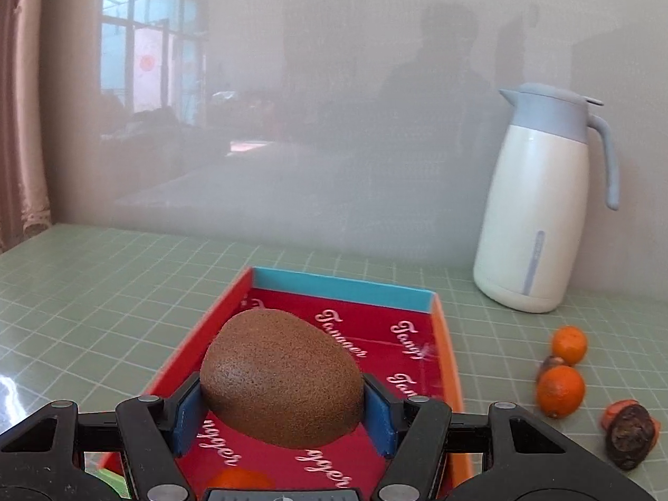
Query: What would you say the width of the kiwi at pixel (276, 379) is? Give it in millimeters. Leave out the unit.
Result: 56
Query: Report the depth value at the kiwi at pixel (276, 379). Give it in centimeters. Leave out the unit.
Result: 11.7
